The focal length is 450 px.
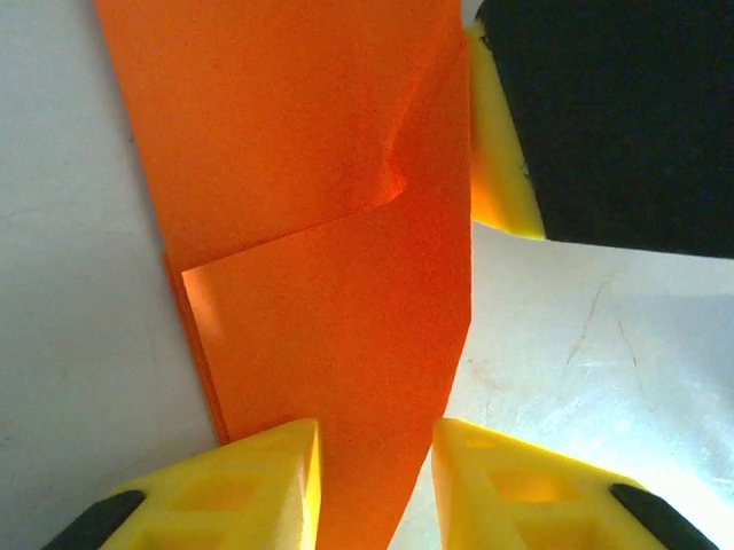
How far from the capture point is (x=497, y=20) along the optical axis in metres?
0.066

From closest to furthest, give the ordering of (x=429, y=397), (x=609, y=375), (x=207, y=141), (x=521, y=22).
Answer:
1. (x=521, y=22)
2. (x=207, y=141)
3. (x=429, y=397)
4. (x=609, y=375)

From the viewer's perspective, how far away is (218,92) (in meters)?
0.087

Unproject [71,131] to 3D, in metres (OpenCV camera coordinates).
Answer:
(-0.050, -0.024, 0.075)

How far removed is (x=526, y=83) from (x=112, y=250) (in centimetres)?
7.3

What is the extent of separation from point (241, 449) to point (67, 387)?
3.0 cm

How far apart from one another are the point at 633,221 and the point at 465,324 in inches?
2.42

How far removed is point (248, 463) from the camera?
0.072 metres

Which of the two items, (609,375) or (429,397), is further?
(609,375)

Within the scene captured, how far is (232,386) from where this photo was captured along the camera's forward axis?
0.087m

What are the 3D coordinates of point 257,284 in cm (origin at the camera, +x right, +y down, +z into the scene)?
(-2.2, 0.2, 9.0)

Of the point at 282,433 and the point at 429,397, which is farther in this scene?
the point at 429,397

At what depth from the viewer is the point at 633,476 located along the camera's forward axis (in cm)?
16.7

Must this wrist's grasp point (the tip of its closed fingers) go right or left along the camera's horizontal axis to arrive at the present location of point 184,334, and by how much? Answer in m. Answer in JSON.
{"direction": "left", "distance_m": 0.036}

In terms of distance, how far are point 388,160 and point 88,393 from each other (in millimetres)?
75

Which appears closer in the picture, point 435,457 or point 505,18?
point 505,18

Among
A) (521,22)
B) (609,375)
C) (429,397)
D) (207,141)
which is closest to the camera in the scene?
(521,22)

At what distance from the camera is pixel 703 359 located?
8.14 inches

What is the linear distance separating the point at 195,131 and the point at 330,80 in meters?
0.032

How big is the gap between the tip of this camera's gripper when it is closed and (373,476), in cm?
1.3

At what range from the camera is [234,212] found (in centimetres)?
8.8

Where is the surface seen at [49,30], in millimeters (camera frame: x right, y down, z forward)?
(-53, -41, 74)

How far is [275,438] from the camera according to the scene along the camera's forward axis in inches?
3.20

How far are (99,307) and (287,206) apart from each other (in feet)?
0.128

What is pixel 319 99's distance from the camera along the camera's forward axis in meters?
0.097

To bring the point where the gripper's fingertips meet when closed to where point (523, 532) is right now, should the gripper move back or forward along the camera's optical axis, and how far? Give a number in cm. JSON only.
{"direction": "back", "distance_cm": 3.6}

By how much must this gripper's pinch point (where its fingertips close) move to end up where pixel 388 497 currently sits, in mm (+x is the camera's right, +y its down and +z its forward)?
(3, 17, 10)
